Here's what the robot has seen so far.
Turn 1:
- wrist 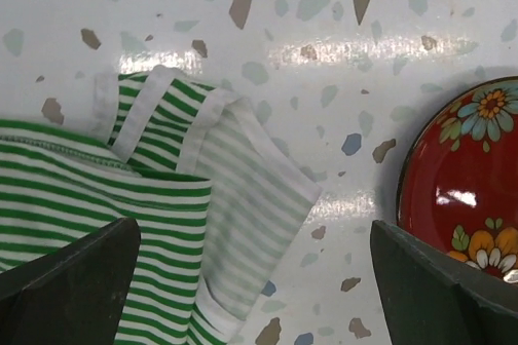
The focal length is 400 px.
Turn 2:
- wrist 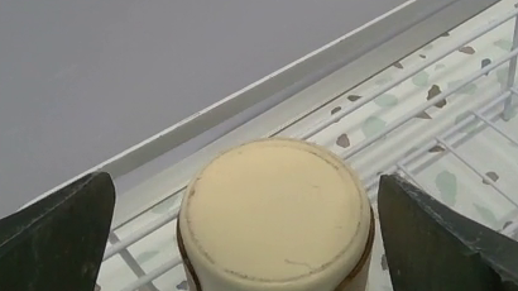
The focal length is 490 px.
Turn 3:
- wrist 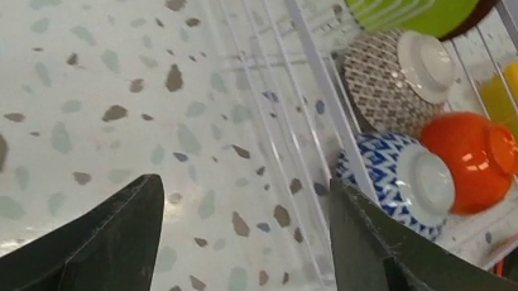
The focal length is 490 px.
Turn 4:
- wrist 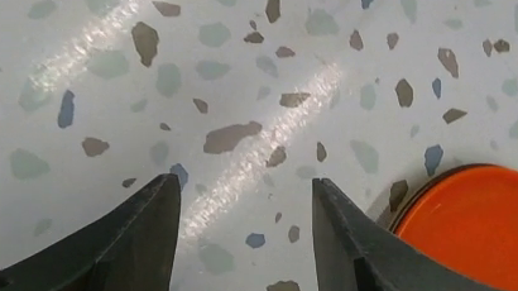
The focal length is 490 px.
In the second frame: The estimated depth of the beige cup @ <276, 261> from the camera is 0.150 meters.
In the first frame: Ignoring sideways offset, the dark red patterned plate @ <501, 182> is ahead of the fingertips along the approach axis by 0.088 meters.
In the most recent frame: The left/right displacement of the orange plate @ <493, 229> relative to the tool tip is 0.138 meters to the right.
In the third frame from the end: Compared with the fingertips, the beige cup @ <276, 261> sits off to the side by 0.009 meters to the right.
